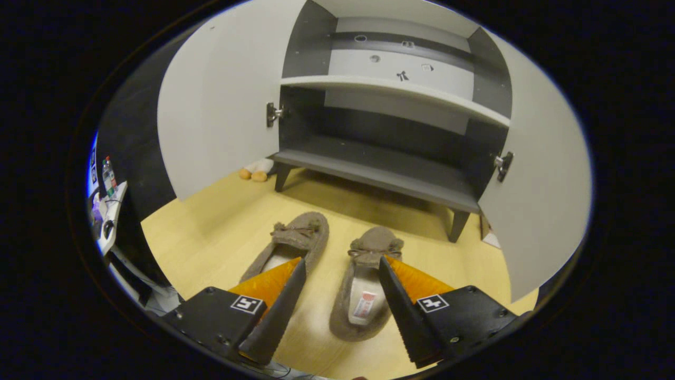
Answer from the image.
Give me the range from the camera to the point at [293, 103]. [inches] 13.5 inches.
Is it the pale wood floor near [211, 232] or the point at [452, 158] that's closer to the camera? The pale wood floor near [211, 232].
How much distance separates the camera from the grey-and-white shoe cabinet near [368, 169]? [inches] 12.3 inches.
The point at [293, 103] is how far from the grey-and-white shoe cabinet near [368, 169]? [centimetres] 25.8 centimetres.
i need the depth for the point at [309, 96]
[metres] 0.390 metres.
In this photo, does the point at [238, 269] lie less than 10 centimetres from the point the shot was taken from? No.
